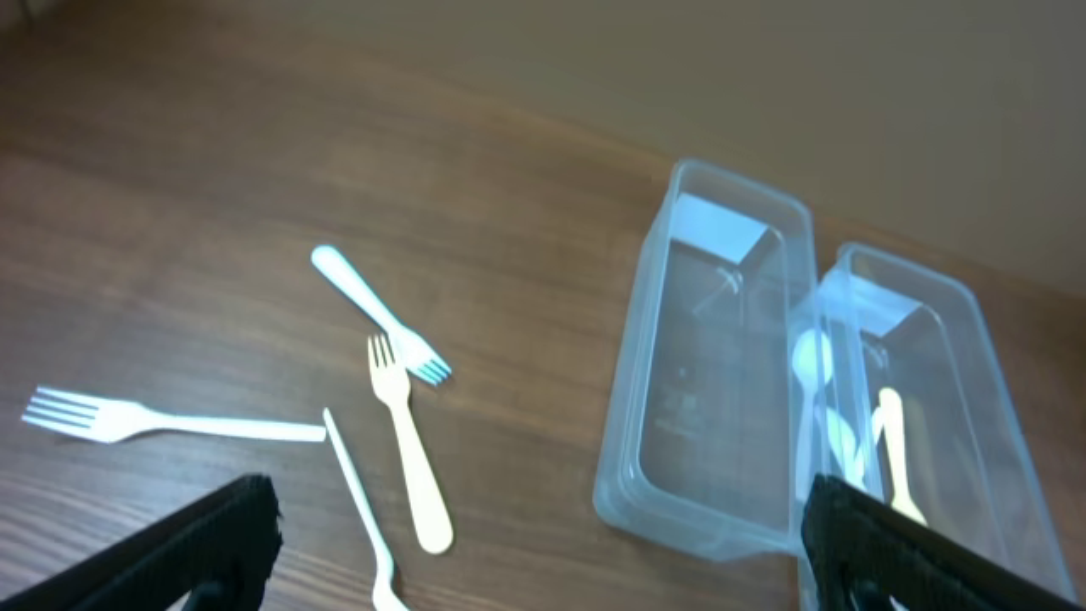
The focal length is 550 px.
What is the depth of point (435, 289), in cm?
46.6
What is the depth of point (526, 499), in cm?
38.5
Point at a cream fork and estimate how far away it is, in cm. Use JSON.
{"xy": [386, 370], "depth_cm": 41.0}
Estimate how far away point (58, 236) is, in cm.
41.2
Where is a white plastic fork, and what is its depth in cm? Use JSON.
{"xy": [425, 364], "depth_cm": 42.1}
